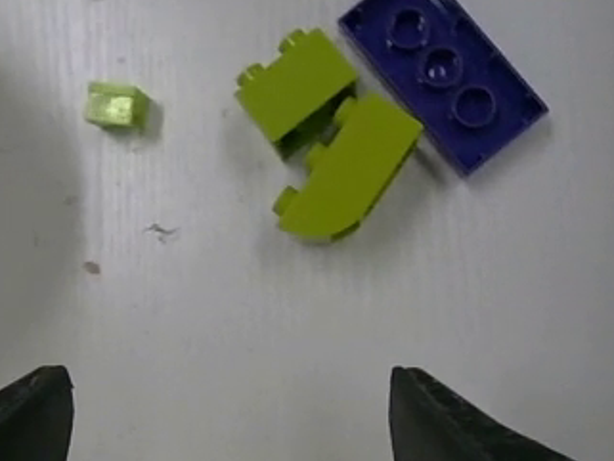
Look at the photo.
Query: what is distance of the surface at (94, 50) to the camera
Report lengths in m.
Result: 0.260 metres.
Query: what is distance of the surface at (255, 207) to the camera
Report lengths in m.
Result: 0.251 metres.
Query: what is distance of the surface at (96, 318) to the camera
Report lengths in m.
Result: 0.252 metres.
